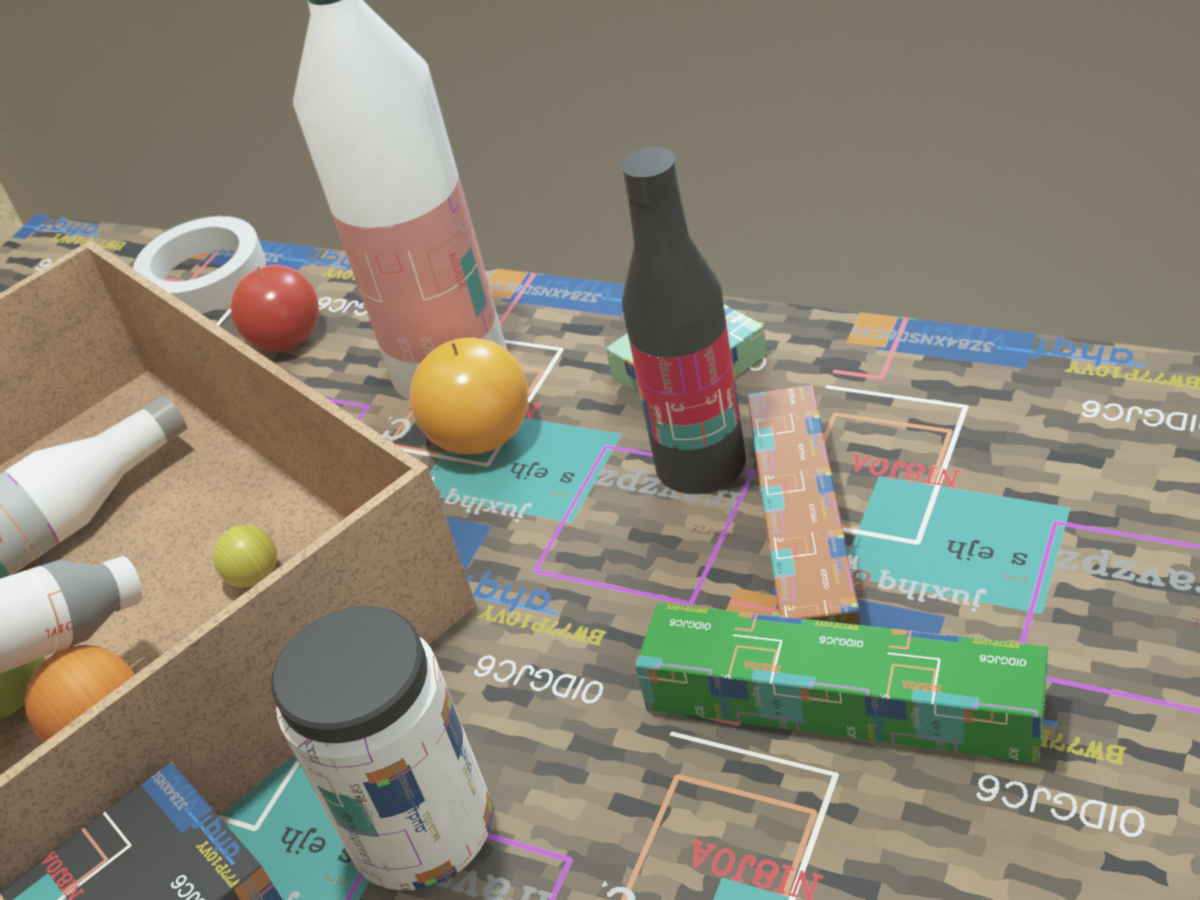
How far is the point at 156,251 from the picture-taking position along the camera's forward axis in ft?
4.014

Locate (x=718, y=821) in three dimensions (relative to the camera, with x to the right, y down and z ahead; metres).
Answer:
(0.062, 0.194, 0.765)

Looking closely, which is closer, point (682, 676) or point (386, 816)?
point (386, 816)

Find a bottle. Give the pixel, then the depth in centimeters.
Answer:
(74,482), 98.2 centimeters

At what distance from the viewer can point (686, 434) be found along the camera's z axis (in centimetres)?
90.6

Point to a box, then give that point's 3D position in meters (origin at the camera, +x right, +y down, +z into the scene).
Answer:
[847,680], at (0.129, 0.120, 0.766)

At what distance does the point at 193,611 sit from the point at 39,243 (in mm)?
530

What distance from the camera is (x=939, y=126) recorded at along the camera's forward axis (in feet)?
9.238

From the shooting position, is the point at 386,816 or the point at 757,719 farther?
the point at 757,719

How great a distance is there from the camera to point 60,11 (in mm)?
3950

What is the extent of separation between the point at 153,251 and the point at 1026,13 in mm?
2355

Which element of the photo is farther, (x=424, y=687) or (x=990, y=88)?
(x=990, y=88)

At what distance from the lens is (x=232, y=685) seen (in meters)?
0.789

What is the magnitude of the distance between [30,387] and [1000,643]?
71.3cm

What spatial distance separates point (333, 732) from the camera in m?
0.673

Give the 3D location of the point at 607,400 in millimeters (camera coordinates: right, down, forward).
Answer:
(5, -35, 1024)

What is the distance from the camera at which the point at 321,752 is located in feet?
2.242

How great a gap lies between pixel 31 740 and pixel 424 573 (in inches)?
10.30

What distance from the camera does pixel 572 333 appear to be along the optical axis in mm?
1085
